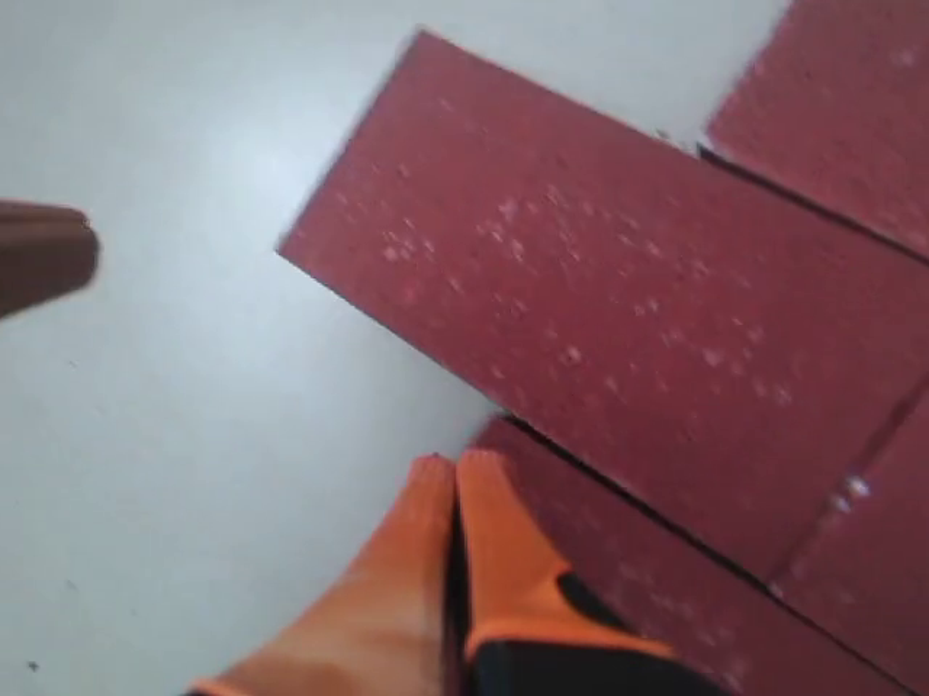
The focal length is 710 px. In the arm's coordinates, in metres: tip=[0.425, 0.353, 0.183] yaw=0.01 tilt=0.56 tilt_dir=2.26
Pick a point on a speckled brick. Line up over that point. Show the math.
Speckled brick: at (711, 341)
Where the gripper would land: (600, 434)
Error right in the image: about 0.037 m
Error up in the image: about 0.034 m
Image right, in the arm's axes = (cos(yaw), sin(yaw)) = (cos(0.01), sin(0.01)) = (1.000, 0.010)
Image up, in the arm's axes = (-sin(yaw), cos(yaw)) = (-0.010, 1.000)
Move = error right * image right + error up * image up = 0.037 * (1.000, 0.010) + 0.034 * (-0.010, 1.000) = (0.037, 0.034) m
Target = tip + move = (0.425, 0.353) + (0.037, 0.034) = (0.462, 0.387) m
Length of the move = sqrt(0.037^2 + 0.034^2) = 0.050 m
Already lined up (within 0.02 m)? 0.050 >= 0.02, so no
